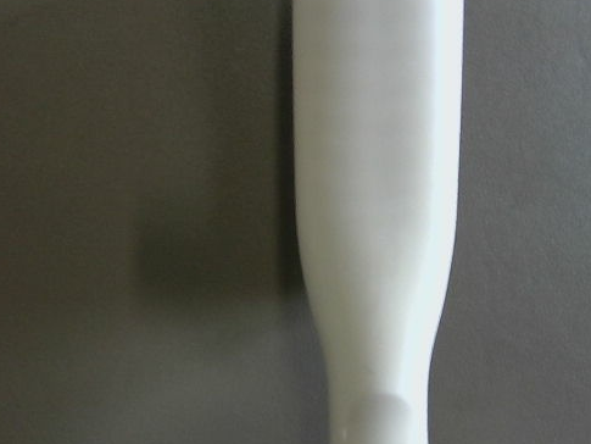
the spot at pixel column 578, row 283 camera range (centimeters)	19.5
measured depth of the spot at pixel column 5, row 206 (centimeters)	19.9
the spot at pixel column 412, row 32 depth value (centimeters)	13.0
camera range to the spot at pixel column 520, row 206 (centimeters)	19.3
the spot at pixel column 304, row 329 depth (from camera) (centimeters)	20.0
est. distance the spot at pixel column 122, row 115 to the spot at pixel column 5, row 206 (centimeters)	5.2
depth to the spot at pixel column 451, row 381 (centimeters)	19.9
